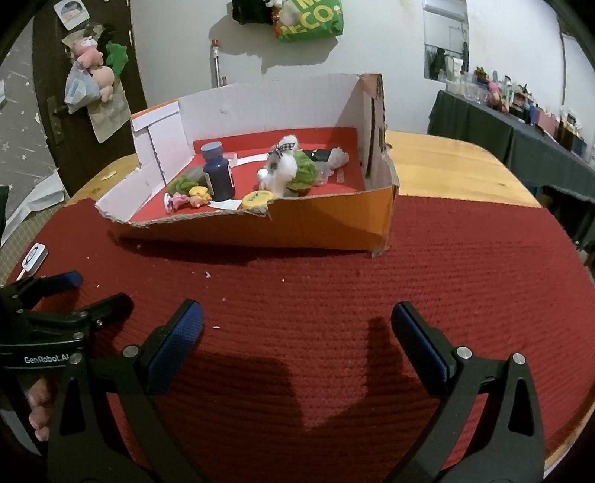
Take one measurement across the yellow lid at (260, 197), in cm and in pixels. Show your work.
Real span ≈ 2.7 cm
Endpoints: (242, 202), (272, 195)
Apparent span = √((272 - 242)² + (202 - 195)²) = 31 px
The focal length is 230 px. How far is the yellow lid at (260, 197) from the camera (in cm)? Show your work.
Distance from the camera = focal length · real span / apparent span = 230 · 2.7 / 31 = 20.0 cm
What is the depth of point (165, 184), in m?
0.29
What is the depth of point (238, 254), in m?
0.17
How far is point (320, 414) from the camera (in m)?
0.09
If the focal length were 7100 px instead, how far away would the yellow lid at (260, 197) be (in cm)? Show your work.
Distance from the camera = focal length · real span / apparent span = 7100 · 2.7 / 31 = 618.4 cm
